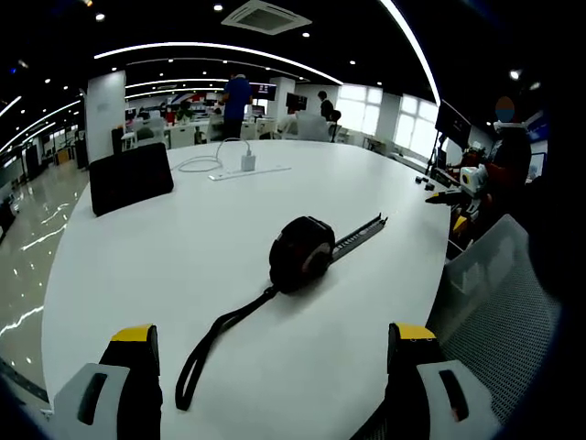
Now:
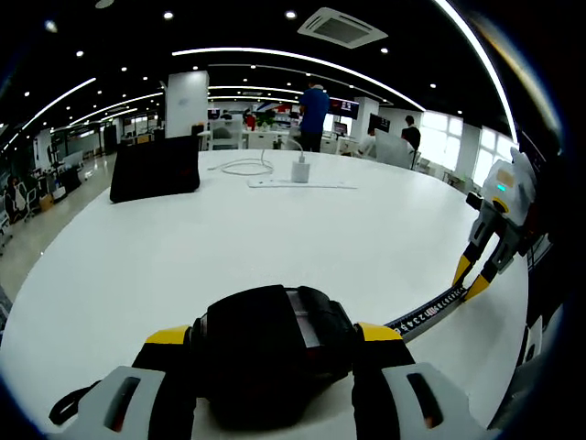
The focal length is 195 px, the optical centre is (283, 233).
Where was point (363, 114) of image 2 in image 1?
[279, 94]
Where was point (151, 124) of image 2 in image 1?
[69, 136]
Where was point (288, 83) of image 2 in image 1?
[204, 72]
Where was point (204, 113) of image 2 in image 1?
[122, 114]
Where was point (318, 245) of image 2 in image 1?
[285, 210]
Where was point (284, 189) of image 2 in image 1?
[240, 178]
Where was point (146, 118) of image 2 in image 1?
[63, 131]
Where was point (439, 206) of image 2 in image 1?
[362, 170]
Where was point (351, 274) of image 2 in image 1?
hidden
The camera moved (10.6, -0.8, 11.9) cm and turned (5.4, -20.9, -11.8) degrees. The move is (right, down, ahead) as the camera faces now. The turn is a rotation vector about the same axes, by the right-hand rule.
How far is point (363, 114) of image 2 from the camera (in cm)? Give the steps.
Match in image 1: (279, 94)
Lens distortion: too large to triangulate
Depth ≈ 514.5 cm
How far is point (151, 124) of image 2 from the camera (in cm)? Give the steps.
Match in image 1: (69, 136)
Lens distortion: too large to triangulate
Depth ≈ 425.4 cm
